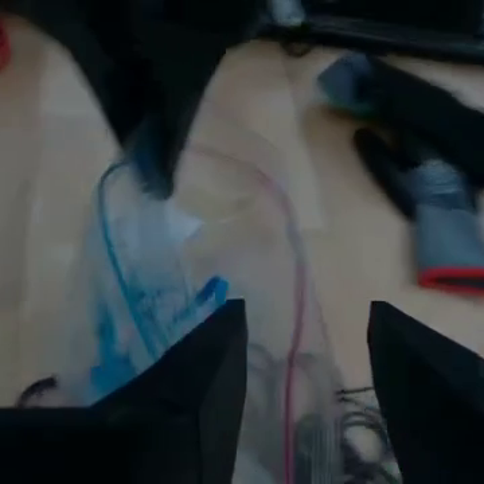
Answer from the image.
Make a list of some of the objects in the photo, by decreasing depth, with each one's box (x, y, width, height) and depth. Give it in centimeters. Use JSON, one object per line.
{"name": "black cable", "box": [280, 26, 35, 32], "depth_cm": 46.3}
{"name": "red cable", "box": [202, 148, 105, 336], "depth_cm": 36.0}
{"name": "black cable", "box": [15, 376, 43, 31], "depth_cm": 24.5}

